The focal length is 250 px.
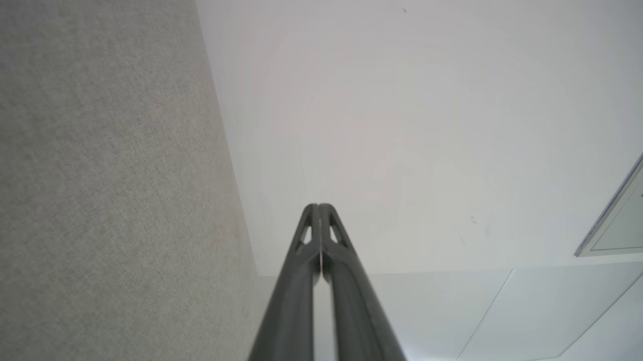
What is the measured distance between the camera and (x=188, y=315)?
255 mm

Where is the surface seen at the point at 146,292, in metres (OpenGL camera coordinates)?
(-0.142, -0.100, -0.200)

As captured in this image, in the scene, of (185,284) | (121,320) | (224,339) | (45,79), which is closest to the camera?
(45,79)

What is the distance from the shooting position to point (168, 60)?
24.5 cm

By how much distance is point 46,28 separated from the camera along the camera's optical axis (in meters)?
0.13

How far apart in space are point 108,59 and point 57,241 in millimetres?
126

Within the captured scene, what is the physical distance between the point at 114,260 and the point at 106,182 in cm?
5.5

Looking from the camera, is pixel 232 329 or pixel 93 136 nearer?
pixel 93 136

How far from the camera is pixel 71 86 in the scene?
0.14m

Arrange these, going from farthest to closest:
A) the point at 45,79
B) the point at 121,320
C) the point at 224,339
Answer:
1. the point at 224,339
2. the point at 121,320
3. the point at 45,79

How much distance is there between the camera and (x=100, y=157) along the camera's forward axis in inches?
6.45

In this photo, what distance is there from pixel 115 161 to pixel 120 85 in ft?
0.19

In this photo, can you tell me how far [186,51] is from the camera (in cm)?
28.4

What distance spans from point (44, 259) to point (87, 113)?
0.09 m

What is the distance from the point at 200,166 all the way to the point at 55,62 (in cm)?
17.2

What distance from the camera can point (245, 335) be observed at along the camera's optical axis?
0.44m

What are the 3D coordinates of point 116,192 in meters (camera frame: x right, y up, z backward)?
(-0.145, -0.015, -0.175)

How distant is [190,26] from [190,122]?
0.12m

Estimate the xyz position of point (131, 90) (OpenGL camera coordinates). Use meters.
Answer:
(-0.149, 0.064, -0.194)

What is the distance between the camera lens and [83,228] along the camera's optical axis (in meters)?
0.15

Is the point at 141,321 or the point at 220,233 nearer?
the point at 141,321

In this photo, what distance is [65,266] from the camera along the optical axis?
0.453 feet
